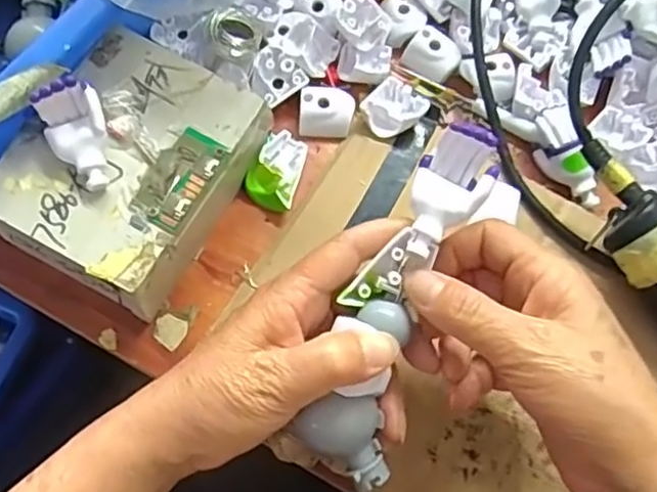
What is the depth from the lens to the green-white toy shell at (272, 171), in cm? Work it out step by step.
Edge pixels: (288, 131), (263, 208)
Physical size parallel to the image plane ≈ 4.6 cm
Size in pixels = √((288 − 263)² + (208 − 131)²) = 81 px
Focal length ≈ 670 px
Distance from the camera = focal length × physical size / size in pixels = 670 × 4.6 / 81 = 38.0 cm
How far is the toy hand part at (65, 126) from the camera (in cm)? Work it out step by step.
Edge pixels: (56, 79), (102, 190)
Physical size parallel to the image plane ≈ 5.5 cm
Size in pixels = √((102 − 56)² + (190 − 79)²) = 120 px
Distance from the camera = focal length × physical size / size in pixels = 670 × 5.5 / 120 = 30.7 cm
